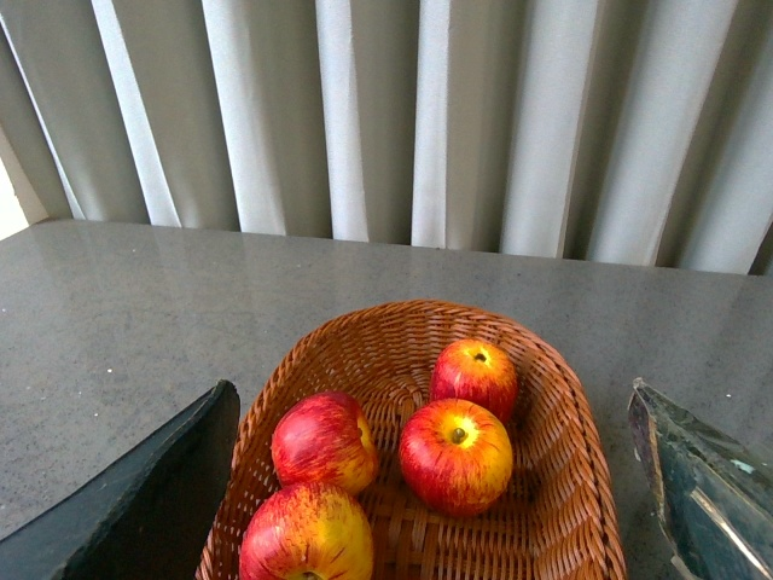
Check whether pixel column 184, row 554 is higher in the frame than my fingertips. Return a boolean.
False.
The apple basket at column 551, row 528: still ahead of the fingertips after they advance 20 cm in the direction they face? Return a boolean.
false
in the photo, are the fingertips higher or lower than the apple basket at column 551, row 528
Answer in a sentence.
The fingertips are higher in the photo.
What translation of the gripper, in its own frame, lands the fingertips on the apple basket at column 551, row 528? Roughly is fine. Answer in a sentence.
The gripper should go 10 cm to the right, 21 cm down and 11 cm forward.
